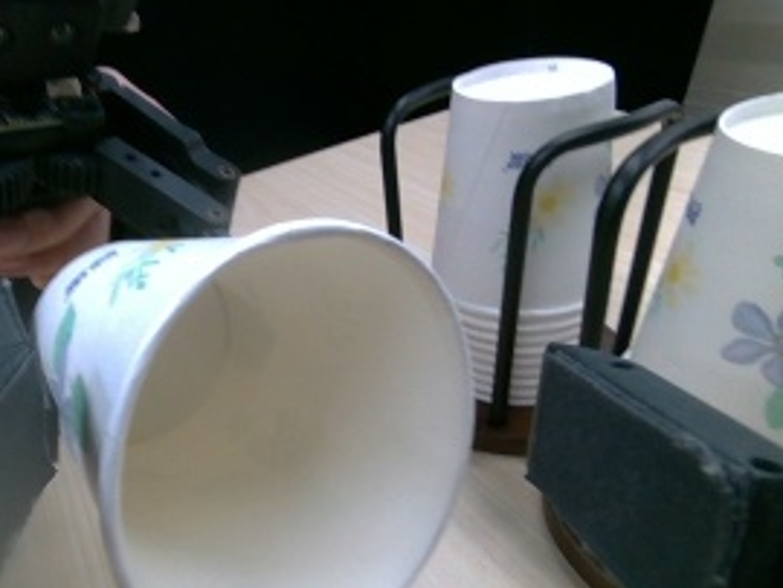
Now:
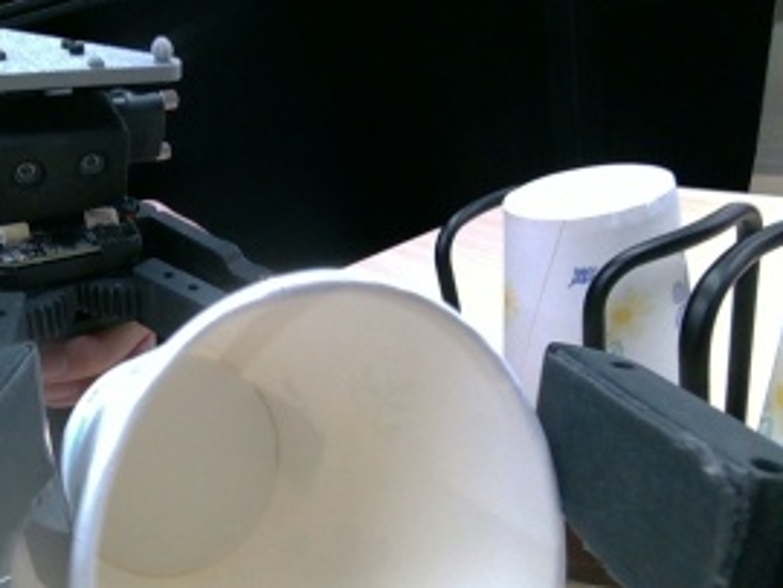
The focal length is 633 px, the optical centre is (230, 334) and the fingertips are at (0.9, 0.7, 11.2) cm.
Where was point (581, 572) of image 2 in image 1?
[477, 439]
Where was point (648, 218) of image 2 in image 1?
[585, 107]
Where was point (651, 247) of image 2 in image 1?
[583, 135]
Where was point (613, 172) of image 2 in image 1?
[558, 63]
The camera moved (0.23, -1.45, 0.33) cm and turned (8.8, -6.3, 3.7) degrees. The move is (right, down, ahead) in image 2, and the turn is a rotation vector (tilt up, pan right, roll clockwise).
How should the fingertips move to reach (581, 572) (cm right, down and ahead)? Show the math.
Same point in image 1: (477, 439)
Lens distortion: small
With the camera's turn undone = (477, 439) rotated by (-8.8, 6.3, -3.7) degrees = (583, 531)
Disparity in y = 531 - 572 = -41 px
Pixels from centre = 531 - 334 = 197 px
Depth = (focal length · move down - pixels from centre · move ahead) / disparity = (633 · (-1.45) - 197 · 0.33) / (-41) = (-917.85 - 65.01) / (-41) = -982.86 / (-41) = 24.0 cm
Right of the camera = (x - centre x) · depth / focal length = (581 - 230) · 24.0 / 633 = 13.3 cm
Down from the camera = (y - centre y) · depth / focal length = (572 - 334) · 24.0 / 633 = 9.0 cm
From the fingertips = (right, down, depth) - fingertips = (13.3, 9.0, 24.0) - (0.9, 0.7, 11.2) = (12.4, 8.3, 12.8) cm
Would the fingertips close on that exact spot? no
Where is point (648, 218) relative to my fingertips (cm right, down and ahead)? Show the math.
Same point in image 1: (585, 107)
Lens distortion: small
With the camera's turn undone = (585, 107) rotated by (-8.8, 6.3, -3.7) degrees = (650, 176)
Disparity in y = 176 - 218 = -42 px
Pixels from centre = 176 - 334 = -158 px
Depth = (focal length · move down - pixels from centre · move ahead) / disparity = (633 · (-1.45) - (-158) · 0.33) / (-42) = (-917.85 - (-52.14)) / (-42) = -865.71 / (-42) = 20.6 cm
Right of the camera = (x - centre x) · depth / focal length = (648 - 230) · 20.6 / 633 = 13.6 cm
Down from the camera = (y - centre y) · depth / focal length = (218 - 334) · 20.6 / 633 = -3.8 cm
From the fingertips = (right, down, depth) - fingertips = (13.6, -3.8, 20.6) - (0.9, 0.7, 11.2) = (12.7, -4.5, 9.4) cm
Would the fingertips close on that exact spot? no
